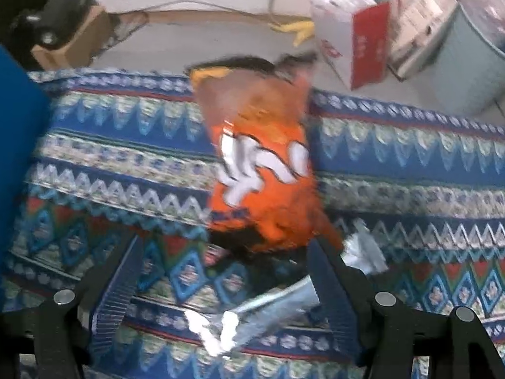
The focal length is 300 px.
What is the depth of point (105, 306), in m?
0.07
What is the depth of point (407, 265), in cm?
21.0
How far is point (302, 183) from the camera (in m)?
0.18
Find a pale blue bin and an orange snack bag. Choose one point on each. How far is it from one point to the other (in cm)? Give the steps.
Pale blue bin: pixel (473, 82), depth ≈ 51.6 cm
Orange snack bag: pixel (265, 203), depth ≈ 17.7 cm
Gap in the image plane ≈ 62.8 cm
Depth gap = 51.6 − 17.7 = 33.9 cm
Straight-line distance = √(gap in the image plane² + depth gap²) = √(62.8² + 33.9²) = 71.4 cm
